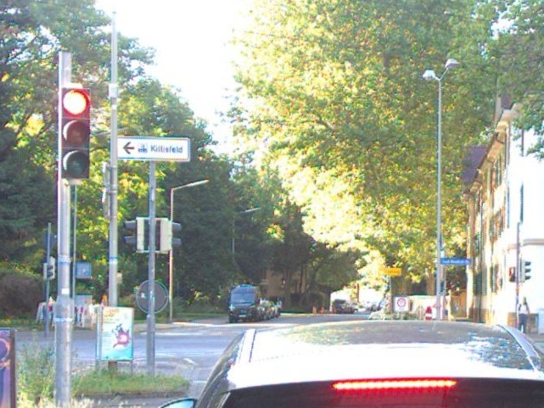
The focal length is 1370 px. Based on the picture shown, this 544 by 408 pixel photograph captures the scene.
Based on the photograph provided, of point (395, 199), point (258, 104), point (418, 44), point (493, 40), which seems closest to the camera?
point (493, 40)

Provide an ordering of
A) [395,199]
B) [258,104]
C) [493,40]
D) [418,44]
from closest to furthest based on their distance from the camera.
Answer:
1. [493,40]
2. [418,44]
3. [395,199]
4. [258,104]

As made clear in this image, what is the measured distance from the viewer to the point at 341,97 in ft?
204

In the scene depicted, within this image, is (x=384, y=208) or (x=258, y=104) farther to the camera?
(x=258, y=104)

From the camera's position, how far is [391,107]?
6483cm

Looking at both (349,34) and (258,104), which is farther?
(258,104)

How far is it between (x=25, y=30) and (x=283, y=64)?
39.6 ft

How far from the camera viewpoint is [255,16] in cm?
6614

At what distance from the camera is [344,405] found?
3972mm

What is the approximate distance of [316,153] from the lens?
6484 centimetres

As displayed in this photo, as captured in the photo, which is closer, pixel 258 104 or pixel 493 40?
pixel 493 40

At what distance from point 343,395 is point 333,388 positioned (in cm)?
12

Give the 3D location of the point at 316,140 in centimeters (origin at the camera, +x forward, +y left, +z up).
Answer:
(6253, -208, 274)

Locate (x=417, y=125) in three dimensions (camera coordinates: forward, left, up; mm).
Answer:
(63577, -6737, 3509)

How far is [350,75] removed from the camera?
6105 centimetres

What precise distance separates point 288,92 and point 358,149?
5.73 meters

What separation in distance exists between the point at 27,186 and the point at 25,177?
46 cm

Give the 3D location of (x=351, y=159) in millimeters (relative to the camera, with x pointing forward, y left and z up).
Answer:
(63632, -3690, 1999)

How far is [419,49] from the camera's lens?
62441 millimetres

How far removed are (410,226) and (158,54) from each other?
14.8 meters

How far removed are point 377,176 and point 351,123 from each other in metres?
3.86

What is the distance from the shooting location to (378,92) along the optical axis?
61275 millimetres

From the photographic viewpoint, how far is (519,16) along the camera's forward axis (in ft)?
138
